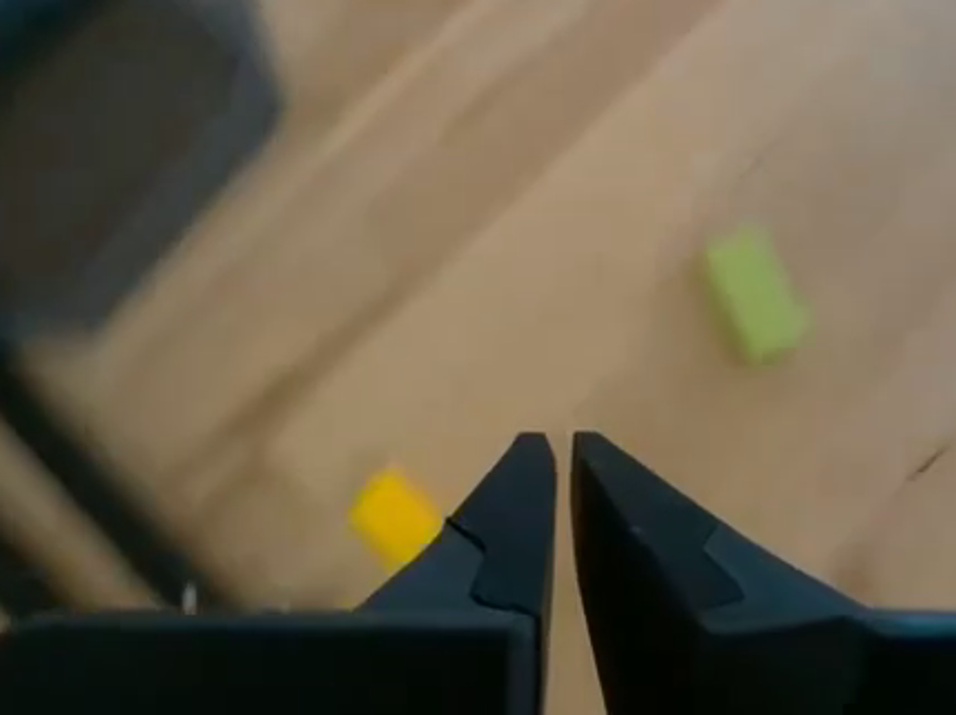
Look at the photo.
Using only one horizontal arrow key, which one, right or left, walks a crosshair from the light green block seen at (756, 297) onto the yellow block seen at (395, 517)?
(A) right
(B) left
(B) left
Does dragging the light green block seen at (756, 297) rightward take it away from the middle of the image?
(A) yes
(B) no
(A) yes
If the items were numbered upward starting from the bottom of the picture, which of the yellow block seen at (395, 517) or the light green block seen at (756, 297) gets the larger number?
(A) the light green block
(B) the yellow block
(A) the light green block
